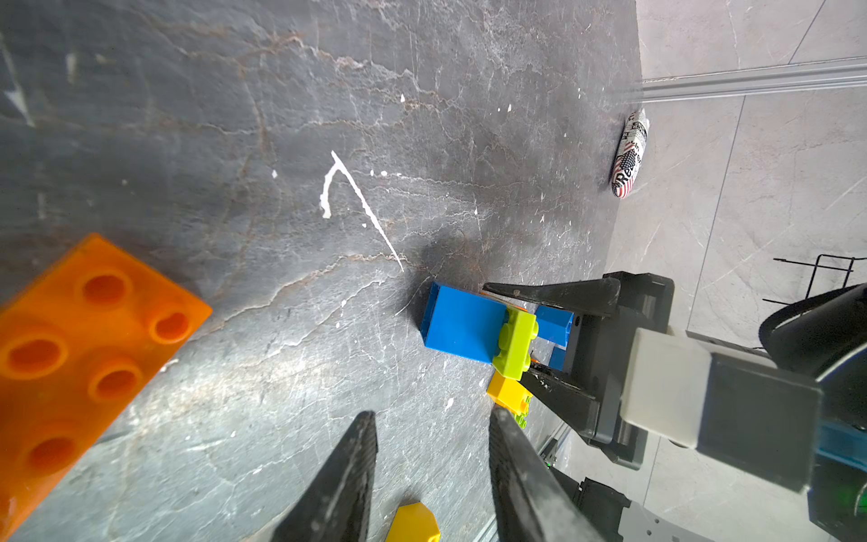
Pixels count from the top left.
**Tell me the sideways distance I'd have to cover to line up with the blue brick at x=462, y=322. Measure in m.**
Right 0.017 metres

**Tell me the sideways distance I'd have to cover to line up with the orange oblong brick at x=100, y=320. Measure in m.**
Left 0.080 metres

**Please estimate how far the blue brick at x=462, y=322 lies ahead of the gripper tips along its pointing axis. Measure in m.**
0.072 metres

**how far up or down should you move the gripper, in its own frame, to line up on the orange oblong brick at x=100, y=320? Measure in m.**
Up 0.042 metres

